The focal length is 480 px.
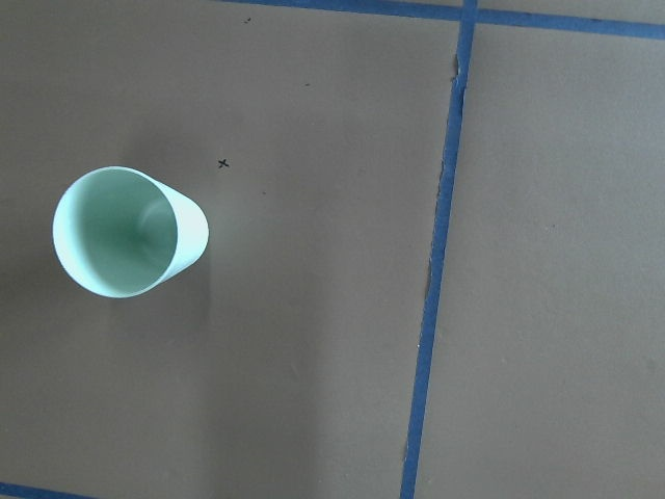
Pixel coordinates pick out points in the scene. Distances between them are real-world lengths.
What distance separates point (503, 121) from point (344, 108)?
0.11m

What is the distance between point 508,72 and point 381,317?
19.7 cm

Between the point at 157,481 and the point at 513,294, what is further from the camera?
the point at 157,481

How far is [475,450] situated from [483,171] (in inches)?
8.00

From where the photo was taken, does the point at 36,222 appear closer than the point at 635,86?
No

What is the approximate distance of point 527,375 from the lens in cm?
34.6

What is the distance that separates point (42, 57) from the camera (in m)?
0.36

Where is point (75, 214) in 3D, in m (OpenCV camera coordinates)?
(-0.158, -0.020, 0.293)

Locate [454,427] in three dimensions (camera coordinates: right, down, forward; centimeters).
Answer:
(8.8, 13.2, 35.1)

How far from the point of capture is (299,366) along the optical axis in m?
0.36

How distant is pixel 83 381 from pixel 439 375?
270 millimetres

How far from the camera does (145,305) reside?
0.36 m

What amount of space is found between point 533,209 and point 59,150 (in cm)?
35.4

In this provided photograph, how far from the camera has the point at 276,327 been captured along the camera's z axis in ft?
1.17

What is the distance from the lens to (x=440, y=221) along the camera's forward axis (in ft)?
1.14

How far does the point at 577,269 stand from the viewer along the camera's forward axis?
341mm

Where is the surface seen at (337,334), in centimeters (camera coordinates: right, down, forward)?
(0.2, 6.4, 35.5)

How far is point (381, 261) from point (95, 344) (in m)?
0.23

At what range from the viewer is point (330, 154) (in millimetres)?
351

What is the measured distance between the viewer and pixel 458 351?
349 millimetres
